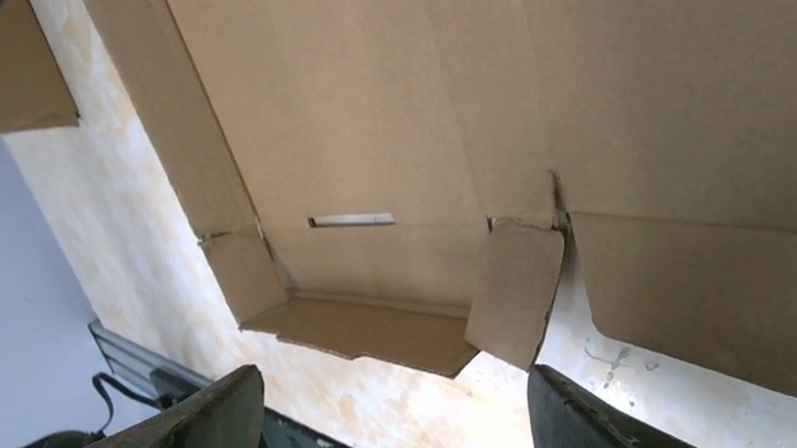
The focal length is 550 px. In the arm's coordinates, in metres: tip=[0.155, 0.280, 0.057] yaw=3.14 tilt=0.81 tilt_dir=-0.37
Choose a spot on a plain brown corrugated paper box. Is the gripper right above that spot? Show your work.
Plain brown corrugated paper box: at (731, 119)
Where the gripper would land: (478, 319)
Error right in the picture ≈ 0.050 m
Error up in the picture ≈ 0.071 m
Picture right, in the arm's axes = (cos(yaw), sin(yaw)) = (cos(3.14), sin(3.14)) = (-1.000, 0.002)
Picture up, in the arm's axes = (-sin(yaw), cos(yaw)) = (-0.002, -1.000)
Move = error right · picture right + error up · picture up = 0.050 · (-1.000, 0.002) + 0.071 · (-0.002, -1.000) = (-0.050, -0.071) m
Target = tip + move = (0.155, 0.280) + (-0.050, -0.071) = (0.105, 0.209) m
Distance to move = √((-0.050)² + (-0.071)²) = 0.087 m
Lined up (within 0.02 m)? 0.087 ≥ 0.02, so no
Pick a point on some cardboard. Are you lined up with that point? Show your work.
Cardboard: at (1, 94)
Where the gripper would land: (478, 319)
Error right in the picture ≈ -0.334 m
Error up in the picture ≈ 0.016 m
Picture right, in the arm's axes = (cos(yaw), sin(yaw)) = (cos(3.14), sin(3.14)) = (-1.000, 0.002)
Picture up, in the arm's axes = (-sin(yaw), cos(yaw)) = (-0.002, -1.000)
Move = error right · picture right + error up · picture up = -0.334 · (-1.000, 0.002) + 0.016 · (-0.002, -1.000) = (0.334, -0.017) m
Target = tip + move = (0.155, 0.280) + (0.334, -0.017) = (0.489, 0.263) m
Distance to move = √(0.334² + (-0.017)²) = 0.334 m
Lined up (within 0.02 m)? 0.334 ≥ 0.02, so no
